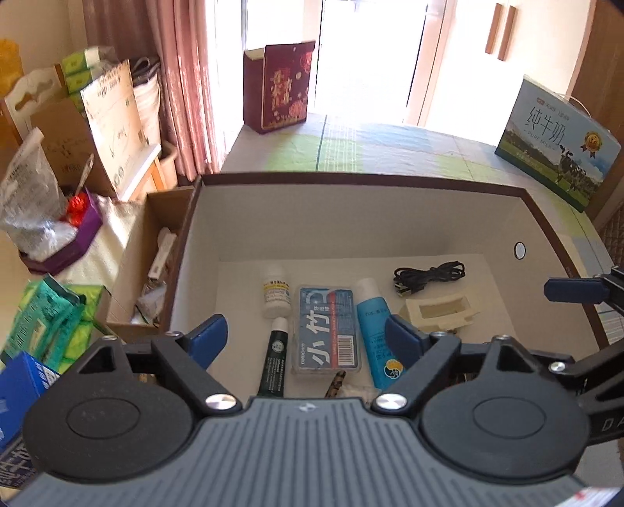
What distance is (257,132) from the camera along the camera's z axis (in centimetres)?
48.1

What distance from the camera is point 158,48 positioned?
97.3cm

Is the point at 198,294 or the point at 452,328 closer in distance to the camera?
the point at 198,294

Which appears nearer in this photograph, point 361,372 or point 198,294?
point 198,294

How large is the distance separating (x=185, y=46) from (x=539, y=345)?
5.017 ft

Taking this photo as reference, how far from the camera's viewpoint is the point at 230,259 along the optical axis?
297 millimetres

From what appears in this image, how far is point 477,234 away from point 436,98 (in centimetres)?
136.5

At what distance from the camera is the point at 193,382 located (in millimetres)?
66

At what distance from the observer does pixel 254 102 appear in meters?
0.438

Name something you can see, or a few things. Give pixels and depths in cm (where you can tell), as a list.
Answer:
- clear blue case (330,332)
- cream hair clip (439,312): 25.2 cm
- dark red gift box (279,92): 42.6 cm
- small white bottle (276,296): 25.2 cm
- blue tube (376,332): 24.3 cm
- checked cloth (390,148): 48.4 cm

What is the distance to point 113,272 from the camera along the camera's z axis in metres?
0.587

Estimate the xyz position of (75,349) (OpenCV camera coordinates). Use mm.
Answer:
(-410, 181, 372)

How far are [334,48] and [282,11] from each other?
1.126ft

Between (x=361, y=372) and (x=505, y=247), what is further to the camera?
(x=505, y=247)

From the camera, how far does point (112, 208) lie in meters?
0.719

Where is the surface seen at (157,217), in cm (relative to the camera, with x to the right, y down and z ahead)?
(-34.8, -7.0, 61.3)

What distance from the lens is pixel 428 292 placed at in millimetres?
295

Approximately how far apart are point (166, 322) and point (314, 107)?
1.637m
